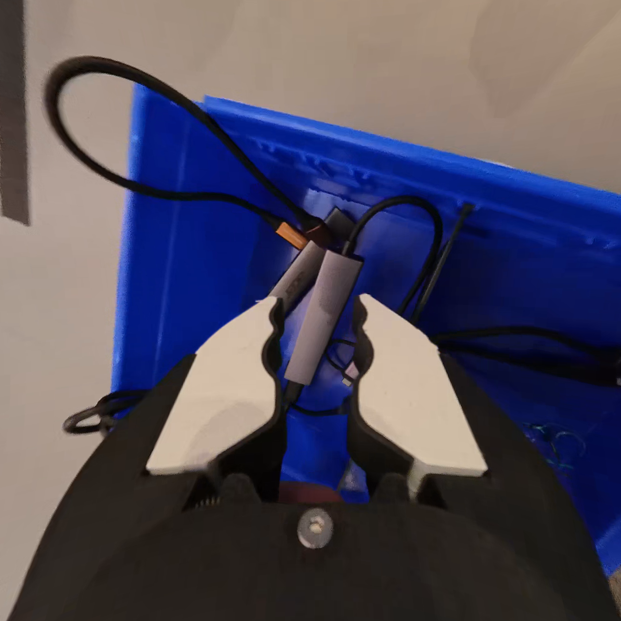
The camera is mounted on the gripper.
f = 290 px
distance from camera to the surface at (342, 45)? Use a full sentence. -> The range from the camera to the surface at (342, 45) is 19.1 centimetres.
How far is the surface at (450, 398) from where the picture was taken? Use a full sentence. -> The distance from the camera to the surface at (450, 398) is 7.5 centimetres.
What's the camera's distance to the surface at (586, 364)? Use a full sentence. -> The range from the camera to the surface at (586, 364) is 16.9 centimetres.
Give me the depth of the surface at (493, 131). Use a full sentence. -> The surface at (493, 131) lies at roughly 17.1 centimetres from the camera.
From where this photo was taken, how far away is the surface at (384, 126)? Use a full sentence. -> The surface at (384, 126) has a depth from the camera of 19.1 centimetres.
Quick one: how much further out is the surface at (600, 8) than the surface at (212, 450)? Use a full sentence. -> Relative to the surface at (212, 450), the surface at (600, 8) is further back by 8.3 centimetres.
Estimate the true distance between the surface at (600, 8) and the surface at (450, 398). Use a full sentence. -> The surface at (450, 398) lies at a distance from the surface at (600, 8) of about 21.2 centimetres.
